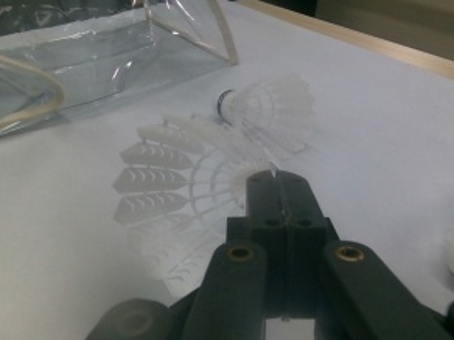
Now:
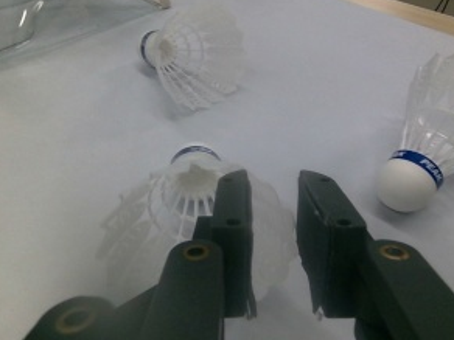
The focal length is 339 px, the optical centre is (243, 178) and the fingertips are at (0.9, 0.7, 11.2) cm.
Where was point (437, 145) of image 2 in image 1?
out of view
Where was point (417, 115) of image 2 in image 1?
out of view
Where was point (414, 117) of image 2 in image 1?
out of view
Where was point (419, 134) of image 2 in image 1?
out of view
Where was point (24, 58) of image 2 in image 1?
[112, 106]
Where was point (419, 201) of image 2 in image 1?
out of view
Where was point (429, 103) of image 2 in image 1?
out of view
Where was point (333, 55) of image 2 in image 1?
[396, 118]
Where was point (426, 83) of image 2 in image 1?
out of view
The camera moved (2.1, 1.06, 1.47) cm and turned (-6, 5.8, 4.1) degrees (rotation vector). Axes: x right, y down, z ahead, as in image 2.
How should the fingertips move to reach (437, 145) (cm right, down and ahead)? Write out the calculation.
Same point in image 1: out of view, so can't triangulate
Depth ≈ 15.3 cm
Right of the camera = (x - centre x) * depth / focal length = (437 - 243) * 15.3 / 339 = 8.8 cm
Down from the camera = (y - centre y) * depth / focal length = (145 - 178) * 15.3 / 339 = -1.5 cm
Offset = (right, down, depth) - fingertips = (8.8, -1.5, 15.3) - (0.9, 0.7, 11.2) = (7.9, -2.2, 4.1) cm
Between the fingers? no
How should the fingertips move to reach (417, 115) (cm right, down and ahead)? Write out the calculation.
Same point in image 1: out of view, so can't triangulate
Depth ≈ 16.5 cm
Right of the camera = (x - centre x) * depth / focal length = (417 - 243) * 16.5 / 339 = 8.5 cm
Down from the camera = (y - centre y) * depth / focal length = (115 - 178) * 16.5 / 339 = -3.1 cm
Offset = (right, down, depth) - fingertips = (8.5, -3.1, 16.5) - (0.9, 0.7, 11.2) = (7.6, -3.8, 5.3) cm
Between the fingers? no
